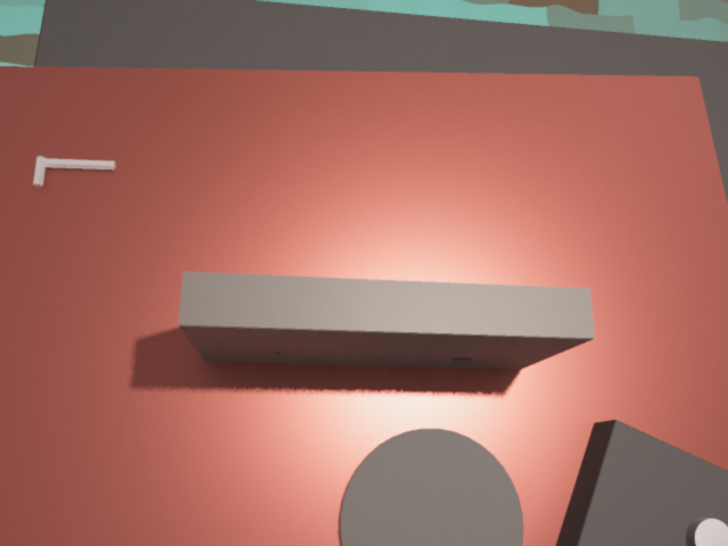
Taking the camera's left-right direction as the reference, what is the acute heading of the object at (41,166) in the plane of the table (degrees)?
1 deg.
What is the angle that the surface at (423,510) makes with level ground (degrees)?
0 deg.
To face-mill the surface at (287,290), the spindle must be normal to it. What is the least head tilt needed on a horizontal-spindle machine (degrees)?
90 deg.
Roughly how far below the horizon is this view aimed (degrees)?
72 deg.
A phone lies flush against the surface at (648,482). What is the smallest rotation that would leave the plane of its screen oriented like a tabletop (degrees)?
0 deg.
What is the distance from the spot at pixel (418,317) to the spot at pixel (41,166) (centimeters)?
25 cm.
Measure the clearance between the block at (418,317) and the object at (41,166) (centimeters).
11 cm.
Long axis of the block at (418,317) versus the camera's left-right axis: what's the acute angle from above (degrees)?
0 deg.
